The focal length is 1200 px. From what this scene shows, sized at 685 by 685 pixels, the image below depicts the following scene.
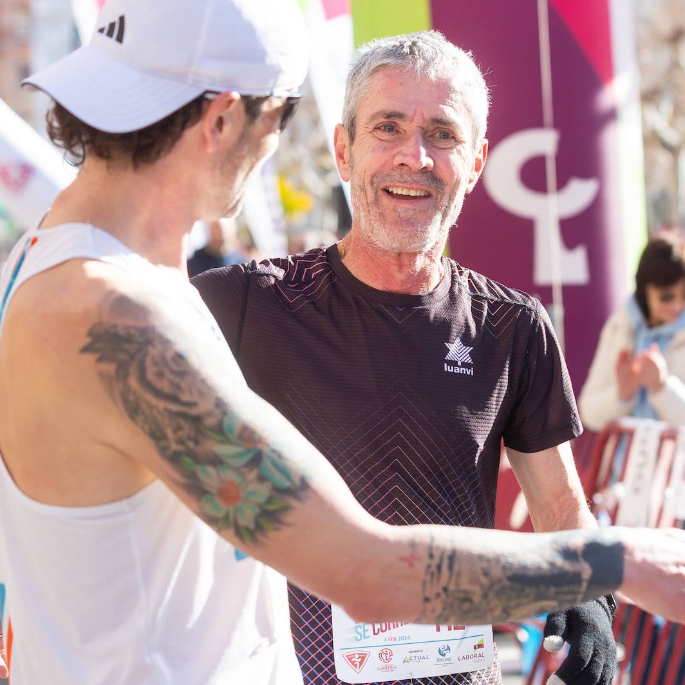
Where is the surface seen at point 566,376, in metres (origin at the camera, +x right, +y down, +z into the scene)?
(0.45, 0.07, 2.40)

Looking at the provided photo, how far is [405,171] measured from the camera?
8.10 feet

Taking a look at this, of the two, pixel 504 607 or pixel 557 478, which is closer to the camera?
pixel 504 607

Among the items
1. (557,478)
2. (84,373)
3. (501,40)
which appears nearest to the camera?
(84,373)

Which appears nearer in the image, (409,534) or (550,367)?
(409,534)

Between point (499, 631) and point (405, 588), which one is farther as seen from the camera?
point (499, 631)

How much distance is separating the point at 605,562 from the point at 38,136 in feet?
45.2

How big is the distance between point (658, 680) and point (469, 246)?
6.37 feet

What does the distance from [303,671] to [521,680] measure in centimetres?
355

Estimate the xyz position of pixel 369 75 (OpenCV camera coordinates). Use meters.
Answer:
(0.06, -0.56, 2.53)

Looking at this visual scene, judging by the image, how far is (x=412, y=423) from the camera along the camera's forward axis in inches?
89.9

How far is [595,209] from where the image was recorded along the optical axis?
524 cm

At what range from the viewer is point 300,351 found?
2.34 meters

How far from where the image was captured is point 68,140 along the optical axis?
5.06 ft

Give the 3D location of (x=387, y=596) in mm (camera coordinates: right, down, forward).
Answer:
(54, 300, 1416)

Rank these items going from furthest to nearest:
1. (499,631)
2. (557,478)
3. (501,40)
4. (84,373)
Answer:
1. (499,631)
2. (501,40)
3. (557,478)
4. (84,373)

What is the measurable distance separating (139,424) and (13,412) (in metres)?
0.16

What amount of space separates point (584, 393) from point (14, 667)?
3.70m

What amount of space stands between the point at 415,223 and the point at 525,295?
293 millimetres

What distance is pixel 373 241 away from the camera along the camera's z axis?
95.8 inches

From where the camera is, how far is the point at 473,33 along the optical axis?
509 centimetres

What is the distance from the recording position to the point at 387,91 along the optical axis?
2.48 metres

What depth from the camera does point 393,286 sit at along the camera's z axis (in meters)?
2.41
